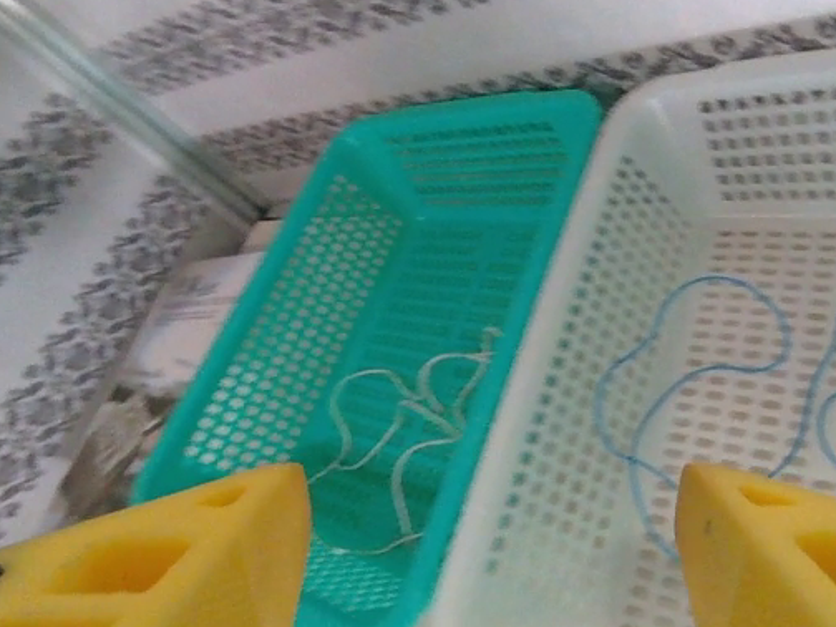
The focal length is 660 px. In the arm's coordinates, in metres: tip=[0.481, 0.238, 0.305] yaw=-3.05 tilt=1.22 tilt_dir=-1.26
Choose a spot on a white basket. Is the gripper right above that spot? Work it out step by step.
White basket: pixel (785, 170)
Spot straight below the gripper: below the picture
Gap right in the picture: about 0.069 m
Gap up in the picture: about 0.263 m
Picture right, in the arm's axes = (cos(yaw), sin(yaw)) = (cos(-3.05), sin(-3.05)) = (-0.996, -0.091)
Picture up, in the arm's axes = (-sin(yaw), cos(yaw)) = (0.091, -0.996)
Move = gap right * picture right + gap up * picture up = 0.069 * (-0.996, -0.091) + 0.263 * (0.091, -0.996) = (-0.045, -0.268) m
Target = tip + move = (0.481, 0.238) + (-0.045, -0.268) = (0.436, -0.030) m
Distance to move = sqrt((-0.045)^2 + (-0.268)^2) = 0.272 m
Lined up (within 0.02 m)? 0.272 >= 0.02, so no
